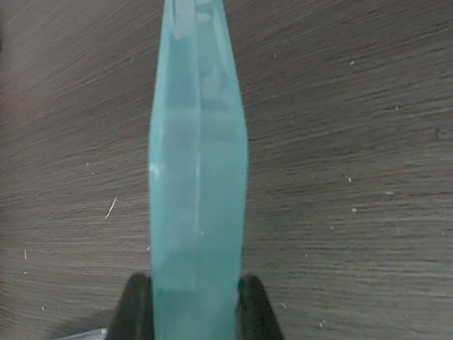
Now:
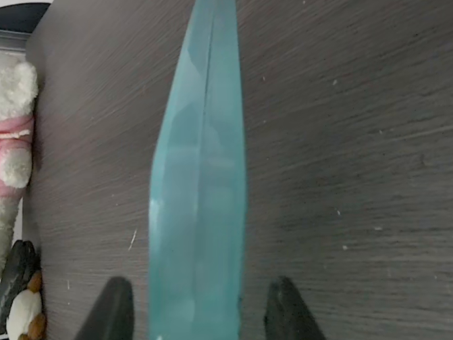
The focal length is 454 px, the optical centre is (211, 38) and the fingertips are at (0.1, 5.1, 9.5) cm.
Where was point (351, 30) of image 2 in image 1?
[372, 16]
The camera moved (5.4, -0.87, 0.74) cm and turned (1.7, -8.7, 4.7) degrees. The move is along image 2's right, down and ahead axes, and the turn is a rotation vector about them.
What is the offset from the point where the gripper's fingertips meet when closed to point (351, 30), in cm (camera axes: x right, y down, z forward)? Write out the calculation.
Same point in image 1: (372, 16)
Lens distortion: small
Corrected for the turn = (372, 16) rotated by (-1.7, 8.7, -4.7) degrees = (452, 11)
Disparity in x = 452 - 351 = 101 px
Pixels from centre = 452 - 211 = 241 px
Depth = (focal length × move right - pixels from centre × move ahead) / disparity = (454 × 5.4 - 241 × 0.74) / 101 = (2451.6 - 178.34) / 101 = 2273.26 / 101 = 22.5 cm
Right of the camera = (x - centre x) × depth / focal length = (351 - 211) × 22.5 / 454 = 6.9 cm
Down from the camera = (y - centre y) × depth / focal length = (30 - 38) × 22.5 / 454 = -0.4 cm
Offset = (right, down, depth) - fingertips = (6.9, -0.4, 22.5) - (0.1, 5.1, 9.5) = (6.8, -5.5, 13.0) cm
Between the fingers? no
